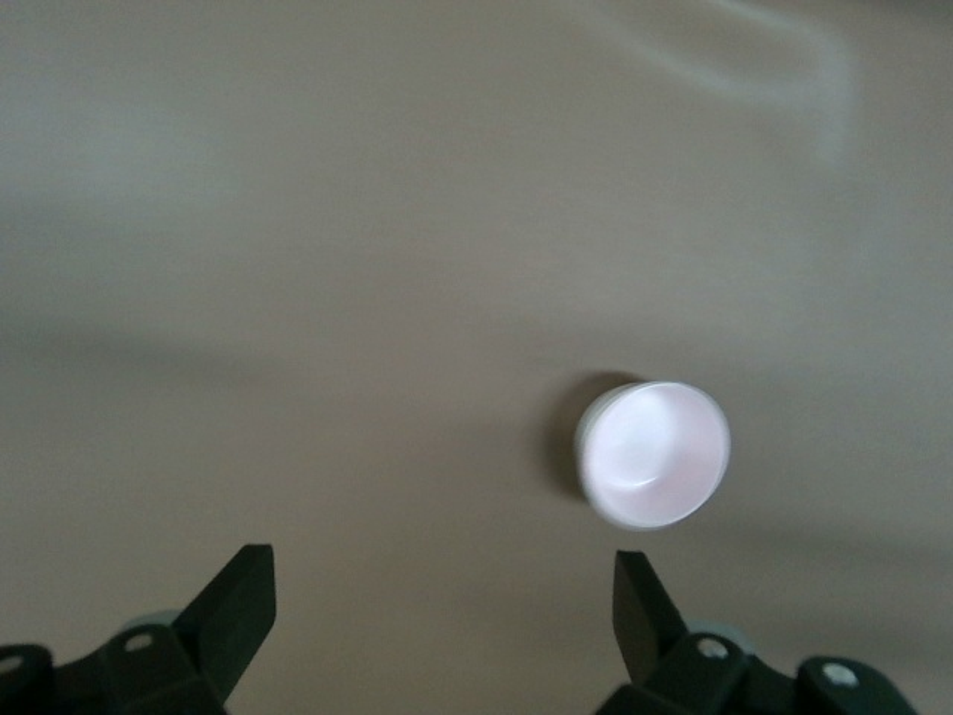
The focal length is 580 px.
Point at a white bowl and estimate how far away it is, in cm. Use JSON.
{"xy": [652, 440], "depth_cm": 48.5}
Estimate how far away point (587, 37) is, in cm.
43.2
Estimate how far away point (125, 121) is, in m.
0.395
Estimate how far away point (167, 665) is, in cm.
9.7
